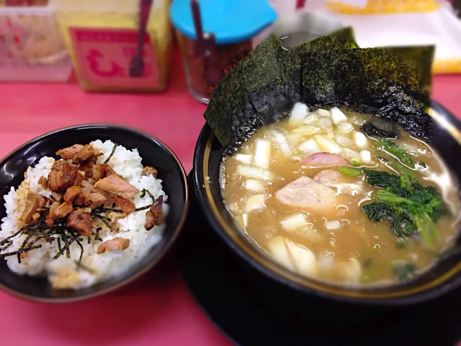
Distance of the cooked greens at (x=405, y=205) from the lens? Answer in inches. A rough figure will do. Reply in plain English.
The cooked greens at (x=405, y=205) sits 16 in from the camera.
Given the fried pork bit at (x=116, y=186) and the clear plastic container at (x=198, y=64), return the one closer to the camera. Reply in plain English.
Between the fried pork bit at (x=116, y=186) and the clear plastic container at (x=198, y=64), the one that comes first in depth is the fried pork bit.
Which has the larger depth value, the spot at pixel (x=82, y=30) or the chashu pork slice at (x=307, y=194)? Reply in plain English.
Checking the spot at pixel (x=82, y=30) against the chashu pork slice at (x=307, y=194), the farther from the camera turns out to be the spot at pixel (x=82, y=30).
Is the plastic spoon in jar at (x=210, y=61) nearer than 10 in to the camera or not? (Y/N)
N
